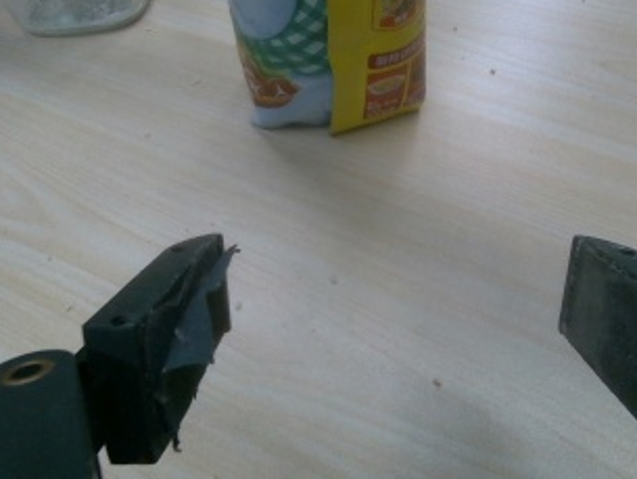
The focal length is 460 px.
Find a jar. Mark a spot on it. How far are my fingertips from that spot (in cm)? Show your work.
Where the fingertips would meet: at (387, 254), depth ≈ 11.2 cm
Jar: at (59, 5), depth ≈ 25.9 cm
Forward = object depth - fingertip depth = 25.9 - 11.2 = 14.7 cm
Right of the fingertips ≈ -17.7 cm
Down from the fingertips ≈ -13.5 cm
Straight-line distance = √(forward² + right² + down²) = √(14.7² + (-17.7)² + (-13.5)²) = 26.7 cm
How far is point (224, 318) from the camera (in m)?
0.09
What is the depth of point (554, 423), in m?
0.13
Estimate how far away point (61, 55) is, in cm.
24.5
